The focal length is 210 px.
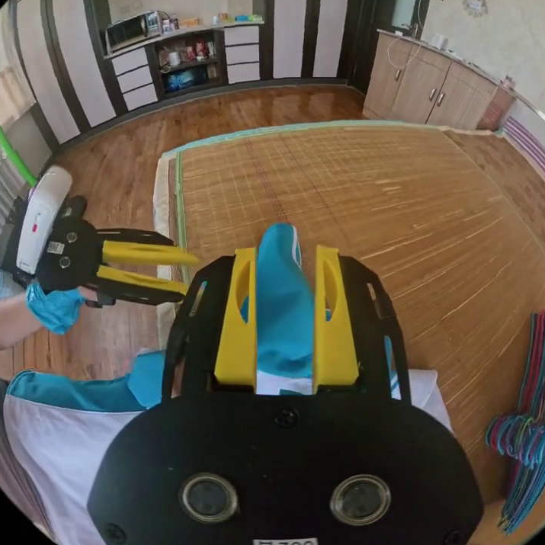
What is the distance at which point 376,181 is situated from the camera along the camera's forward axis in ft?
1.596

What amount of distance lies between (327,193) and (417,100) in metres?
1.741

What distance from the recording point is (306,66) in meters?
1.956

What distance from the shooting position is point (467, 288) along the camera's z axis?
0.351m

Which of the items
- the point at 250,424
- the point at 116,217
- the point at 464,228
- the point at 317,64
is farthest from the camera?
the point at 317,64

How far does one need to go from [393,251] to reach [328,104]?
2.435 meters

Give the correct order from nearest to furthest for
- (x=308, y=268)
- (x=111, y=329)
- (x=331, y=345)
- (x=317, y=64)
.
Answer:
(x=331, y=345) → (x=308, y=268) → (x=111, y=329) → (x=317, y=64)

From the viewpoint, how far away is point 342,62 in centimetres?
193.7

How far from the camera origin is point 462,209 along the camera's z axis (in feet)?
1.481

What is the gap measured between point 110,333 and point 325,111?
2650mm

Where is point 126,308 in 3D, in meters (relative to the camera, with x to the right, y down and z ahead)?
(-0.789, 0.207, 0.999)

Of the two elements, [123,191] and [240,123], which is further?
[240,123]

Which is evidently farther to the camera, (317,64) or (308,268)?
(317,64)

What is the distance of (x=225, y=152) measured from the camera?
0.535 m

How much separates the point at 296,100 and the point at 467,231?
242.7cm

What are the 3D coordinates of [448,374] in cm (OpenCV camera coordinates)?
(31.4, 19.6, 28.3)

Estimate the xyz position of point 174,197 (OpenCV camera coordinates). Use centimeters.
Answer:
(-23.8, -17.7, 46.5)

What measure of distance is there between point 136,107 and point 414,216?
3.170 metres

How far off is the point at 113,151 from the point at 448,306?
2773 mm

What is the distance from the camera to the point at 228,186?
473 mm

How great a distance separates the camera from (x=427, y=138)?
625 mm

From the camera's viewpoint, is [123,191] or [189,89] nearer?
[123,191]

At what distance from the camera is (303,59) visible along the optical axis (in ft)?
6.093
